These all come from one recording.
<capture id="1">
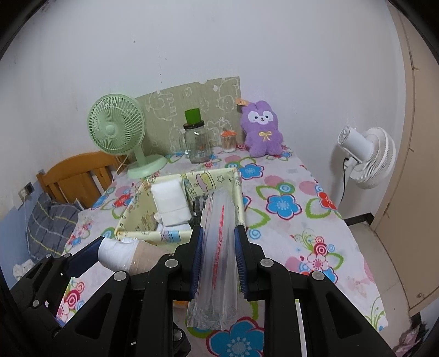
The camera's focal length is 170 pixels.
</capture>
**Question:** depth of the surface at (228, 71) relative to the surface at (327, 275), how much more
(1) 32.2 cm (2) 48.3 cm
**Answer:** 1

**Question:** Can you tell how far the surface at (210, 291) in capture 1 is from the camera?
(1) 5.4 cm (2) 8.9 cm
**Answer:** 2

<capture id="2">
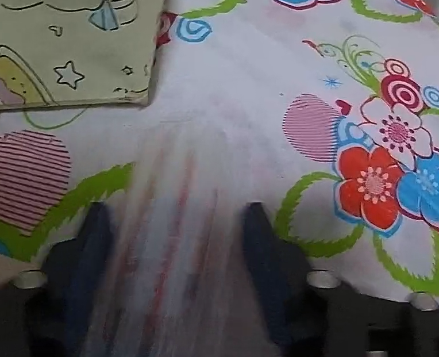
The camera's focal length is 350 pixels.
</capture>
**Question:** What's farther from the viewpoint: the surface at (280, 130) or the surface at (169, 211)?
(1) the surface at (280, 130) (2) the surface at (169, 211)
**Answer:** 1

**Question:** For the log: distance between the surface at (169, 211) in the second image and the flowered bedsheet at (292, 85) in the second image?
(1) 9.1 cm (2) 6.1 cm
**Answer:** 1

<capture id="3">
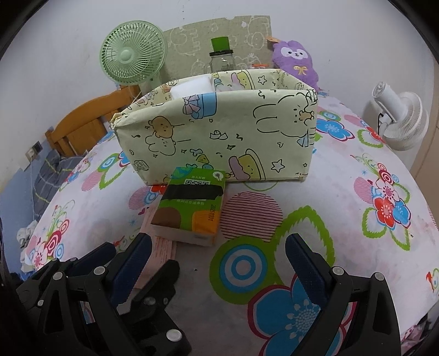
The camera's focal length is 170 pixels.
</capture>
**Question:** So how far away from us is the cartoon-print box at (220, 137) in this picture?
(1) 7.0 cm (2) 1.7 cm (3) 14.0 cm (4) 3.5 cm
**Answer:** 3

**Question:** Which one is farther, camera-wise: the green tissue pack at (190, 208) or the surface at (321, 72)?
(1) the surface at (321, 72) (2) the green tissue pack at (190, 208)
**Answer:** 1

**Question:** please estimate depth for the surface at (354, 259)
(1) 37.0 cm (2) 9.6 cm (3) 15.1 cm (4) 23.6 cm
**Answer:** 2

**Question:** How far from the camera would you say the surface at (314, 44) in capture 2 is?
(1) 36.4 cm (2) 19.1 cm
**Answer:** 2

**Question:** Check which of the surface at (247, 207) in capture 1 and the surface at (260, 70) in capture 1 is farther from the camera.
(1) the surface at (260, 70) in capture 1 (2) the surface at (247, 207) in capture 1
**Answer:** 1

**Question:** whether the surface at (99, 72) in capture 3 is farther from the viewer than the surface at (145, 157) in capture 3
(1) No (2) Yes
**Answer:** 2

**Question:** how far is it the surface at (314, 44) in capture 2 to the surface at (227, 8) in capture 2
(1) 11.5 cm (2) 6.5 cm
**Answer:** 2

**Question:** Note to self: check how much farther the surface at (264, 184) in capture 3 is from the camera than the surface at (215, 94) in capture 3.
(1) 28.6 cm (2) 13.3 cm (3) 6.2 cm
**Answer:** 3

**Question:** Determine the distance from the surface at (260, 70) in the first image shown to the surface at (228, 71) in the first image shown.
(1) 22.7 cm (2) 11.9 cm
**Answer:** 2

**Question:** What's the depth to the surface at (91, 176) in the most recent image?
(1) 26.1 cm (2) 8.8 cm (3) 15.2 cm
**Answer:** 1

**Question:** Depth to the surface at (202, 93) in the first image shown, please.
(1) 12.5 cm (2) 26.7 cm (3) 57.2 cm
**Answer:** 3

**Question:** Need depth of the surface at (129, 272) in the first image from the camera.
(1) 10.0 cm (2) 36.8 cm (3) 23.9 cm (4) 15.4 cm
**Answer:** 1

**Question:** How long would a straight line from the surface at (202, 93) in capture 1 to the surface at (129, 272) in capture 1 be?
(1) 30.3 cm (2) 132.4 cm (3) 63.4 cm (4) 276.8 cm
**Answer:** 3

